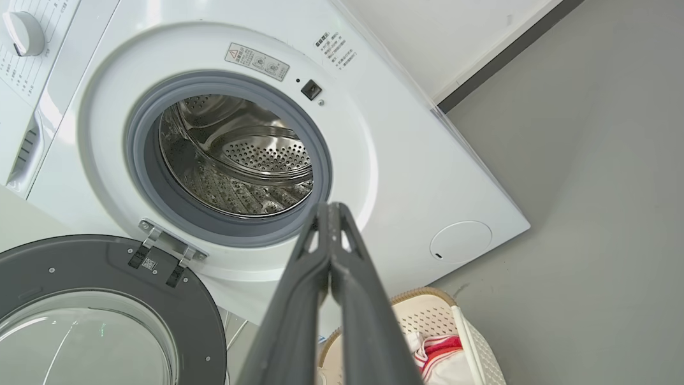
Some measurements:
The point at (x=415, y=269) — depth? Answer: ~648 mm.
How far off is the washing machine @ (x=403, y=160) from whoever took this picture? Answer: ~493 mm.
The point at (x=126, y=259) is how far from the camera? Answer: ~536 mm.
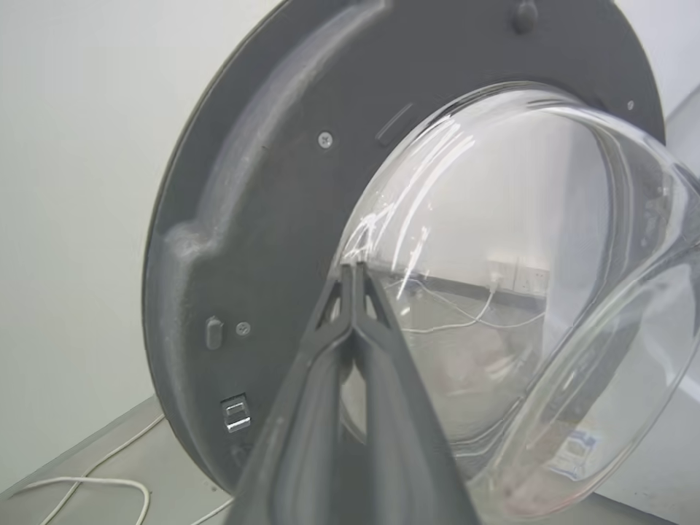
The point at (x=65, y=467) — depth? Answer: ~742 mm.
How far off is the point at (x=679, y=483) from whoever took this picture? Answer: ~464 mm.
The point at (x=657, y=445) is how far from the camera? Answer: ~464 mm.
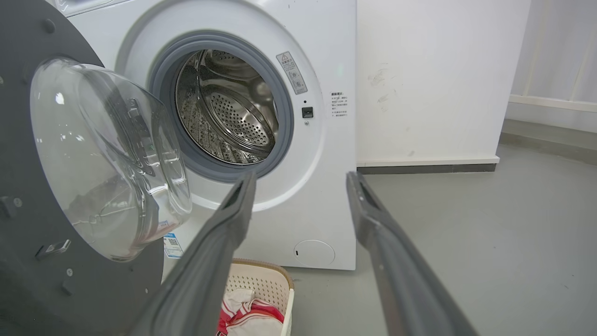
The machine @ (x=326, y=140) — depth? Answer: ~481 mm.
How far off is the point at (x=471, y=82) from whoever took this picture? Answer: ~908 mm.
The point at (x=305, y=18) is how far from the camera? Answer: ~388 mm.
